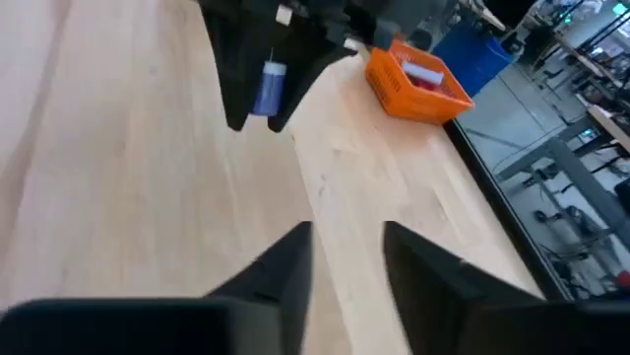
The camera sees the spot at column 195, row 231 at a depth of 21 cm.
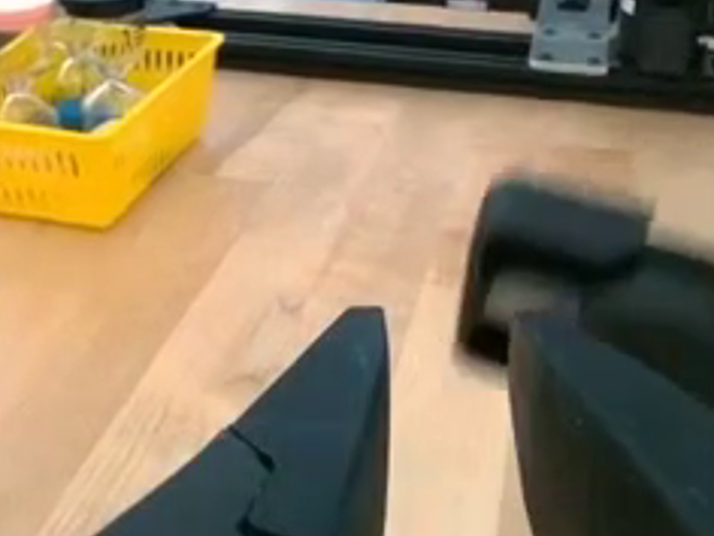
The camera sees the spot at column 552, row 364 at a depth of 9 cm.
